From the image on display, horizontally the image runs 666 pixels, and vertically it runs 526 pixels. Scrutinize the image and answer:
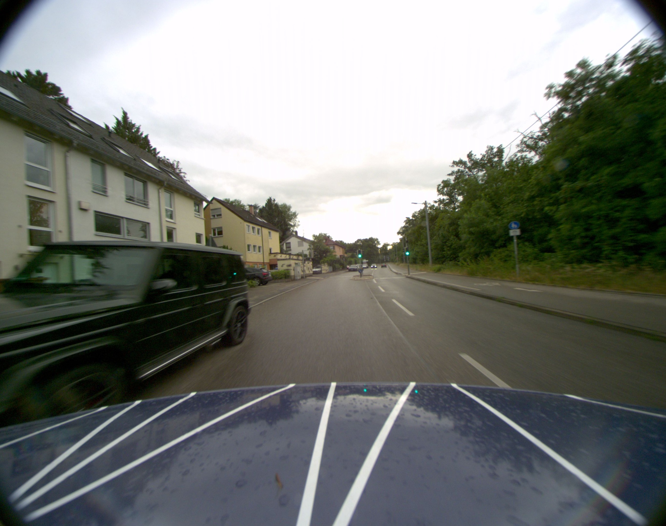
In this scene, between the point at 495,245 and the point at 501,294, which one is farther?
the point at 495,245

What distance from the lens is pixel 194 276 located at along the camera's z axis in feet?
11.9

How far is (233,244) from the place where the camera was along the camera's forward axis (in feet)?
103

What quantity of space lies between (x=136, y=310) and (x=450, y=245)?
31.8 meters

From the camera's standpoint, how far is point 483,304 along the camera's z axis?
852cm

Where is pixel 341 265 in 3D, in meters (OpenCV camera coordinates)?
(1.75, -0.09, 60.62)

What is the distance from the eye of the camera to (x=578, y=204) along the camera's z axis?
1180 centimetres

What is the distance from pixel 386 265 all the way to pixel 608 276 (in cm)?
6825

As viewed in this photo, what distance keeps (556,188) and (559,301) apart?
11998 millimetres

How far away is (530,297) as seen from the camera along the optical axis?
8267mm

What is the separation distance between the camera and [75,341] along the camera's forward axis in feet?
6.49

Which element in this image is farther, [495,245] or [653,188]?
[495,245]

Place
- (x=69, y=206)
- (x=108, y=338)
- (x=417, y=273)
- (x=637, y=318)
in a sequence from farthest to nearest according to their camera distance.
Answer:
(x=417, y=273) → (x=69, y=206) → (x=637, y=318) → (x=108, y=338)

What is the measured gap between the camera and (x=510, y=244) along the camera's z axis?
16.4m

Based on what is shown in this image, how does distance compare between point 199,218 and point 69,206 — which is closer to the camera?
point 69,206

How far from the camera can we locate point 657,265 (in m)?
7.54

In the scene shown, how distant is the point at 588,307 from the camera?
6.31 m

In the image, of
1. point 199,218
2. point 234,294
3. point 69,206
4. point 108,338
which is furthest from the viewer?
point 199,218

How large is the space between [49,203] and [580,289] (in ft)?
73.4

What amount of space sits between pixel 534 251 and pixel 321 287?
1476 centimetres

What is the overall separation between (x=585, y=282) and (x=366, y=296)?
8.34m

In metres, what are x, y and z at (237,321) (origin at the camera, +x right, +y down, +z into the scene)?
(-1.94, 1.13, 4.68)

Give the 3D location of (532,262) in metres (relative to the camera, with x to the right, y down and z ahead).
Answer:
(11.21, -0.18, 13.21)
